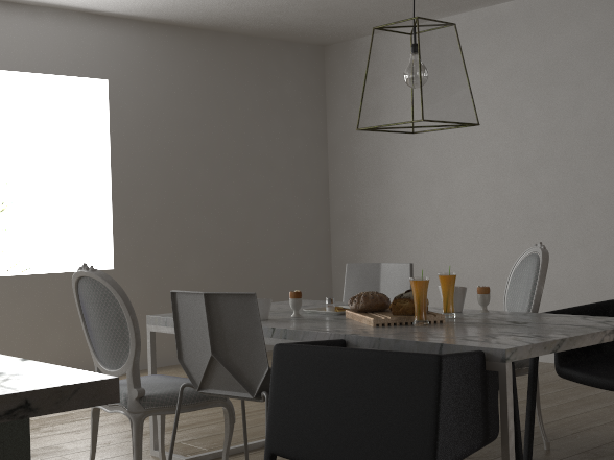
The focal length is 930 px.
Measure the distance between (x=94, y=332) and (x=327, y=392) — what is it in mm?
1048

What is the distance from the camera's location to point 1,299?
18.2 feet

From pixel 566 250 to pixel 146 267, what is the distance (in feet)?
9.03

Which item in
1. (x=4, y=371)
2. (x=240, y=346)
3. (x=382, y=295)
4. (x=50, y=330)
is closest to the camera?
(x=4, y=371)

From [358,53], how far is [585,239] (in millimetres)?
2378

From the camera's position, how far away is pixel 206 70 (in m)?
6.64

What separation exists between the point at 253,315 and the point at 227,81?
420cm

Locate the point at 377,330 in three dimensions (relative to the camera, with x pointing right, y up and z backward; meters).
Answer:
(0.23, -0.33, -3.08)

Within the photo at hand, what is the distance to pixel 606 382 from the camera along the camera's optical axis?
3.48 meters

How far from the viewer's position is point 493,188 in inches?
248

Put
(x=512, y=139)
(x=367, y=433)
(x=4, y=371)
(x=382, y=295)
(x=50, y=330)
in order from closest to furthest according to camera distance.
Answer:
(x=4, y=371) → (x=367, y=433) → (x=382, y=295) → (x=50, y=330) → (x=512, y=139)

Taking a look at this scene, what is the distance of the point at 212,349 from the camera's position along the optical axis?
9.48 feet

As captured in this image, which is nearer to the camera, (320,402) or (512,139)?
(320,402)

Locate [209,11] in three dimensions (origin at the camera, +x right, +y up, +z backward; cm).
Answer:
(-65, 145, -610)

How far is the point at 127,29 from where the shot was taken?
6.20 meters

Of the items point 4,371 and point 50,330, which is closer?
point 4,371

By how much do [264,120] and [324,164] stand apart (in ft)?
2.27

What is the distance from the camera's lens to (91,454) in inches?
131

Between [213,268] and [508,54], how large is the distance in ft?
8.26

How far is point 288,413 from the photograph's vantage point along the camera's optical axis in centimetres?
267

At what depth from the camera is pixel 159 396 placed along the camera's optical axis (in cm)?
315

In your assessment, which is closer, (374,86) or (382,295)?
(382,295)

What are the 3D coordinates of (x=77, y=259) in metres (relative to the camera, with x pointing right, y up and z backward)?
(-1.59, -0.20, -6.36)
